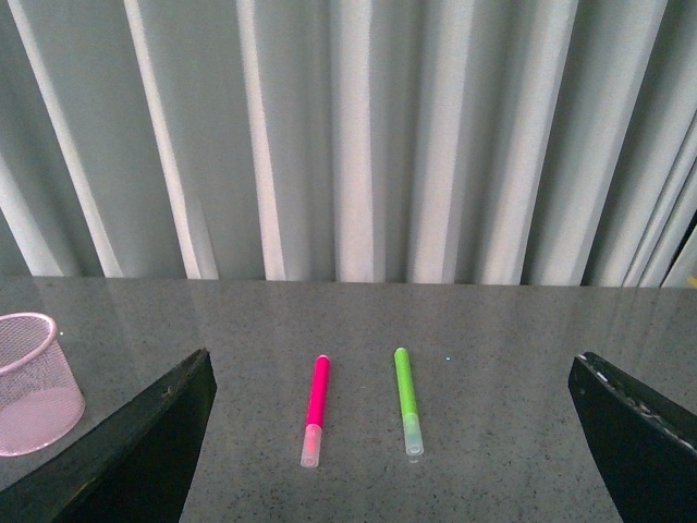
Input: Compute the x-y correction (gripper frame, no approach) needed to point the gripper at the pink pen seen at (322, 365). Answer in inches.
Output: To center the pink pen seen at (322, 365) on the tool axis, the gripper moves 1.5 in to the left and 10.4 in down.
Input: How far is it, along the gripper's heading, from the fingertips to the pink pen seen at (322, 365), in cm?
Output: Approx. 28.3 cm.
